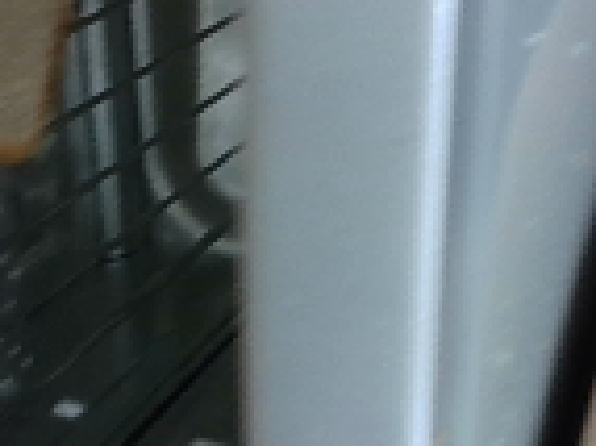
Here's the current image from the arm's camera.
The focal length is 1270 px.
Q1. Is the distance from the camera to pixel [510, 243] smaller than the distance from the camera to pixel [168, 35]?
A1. Yep.

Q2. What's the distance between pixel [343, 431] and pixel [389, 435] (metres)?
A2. Approx. 0.006 m.

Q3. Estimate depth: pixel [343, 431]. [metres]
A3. Approx. 0.160 m.

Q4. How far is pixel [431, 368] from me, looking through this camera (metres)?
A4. Approx. 0.156 m.

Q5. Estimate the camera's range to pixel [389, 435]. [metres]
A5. Approx. 0.159 m.

